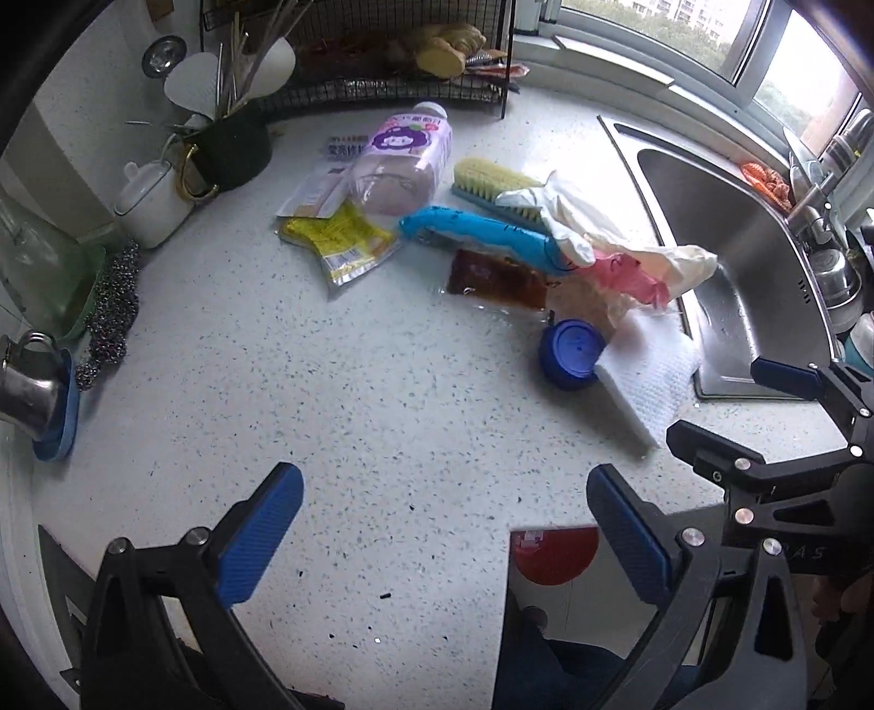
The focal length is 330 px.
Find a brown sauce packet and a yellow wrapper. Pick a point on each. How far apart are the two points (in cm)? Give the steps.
Brown sauce packet: at (497, 280), depth ≈ 21.9 cm
Yellow wrapper: at (339, 241), depth ≈ 22.8 cm
Difference across the image ≈ 11.9 cm
Depth difference = 22.8 - 21.9 = 0.9 cm
Straight-line distance = sqrt(difference across the image^2 + depth difference^2) = sqrt(11.9^2 + 0.9^2) = 11.9 cm
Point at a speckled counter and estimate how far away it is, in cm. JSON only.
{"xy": [328, 414], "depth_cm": 19.0}
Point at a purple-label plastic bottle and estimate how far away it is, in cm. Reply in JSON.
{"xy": [403, 158], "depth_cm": 20.1}
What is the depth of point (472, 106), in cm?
31.6
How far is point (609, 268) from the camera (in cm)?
17.1
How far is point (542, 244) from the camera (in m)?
0.180
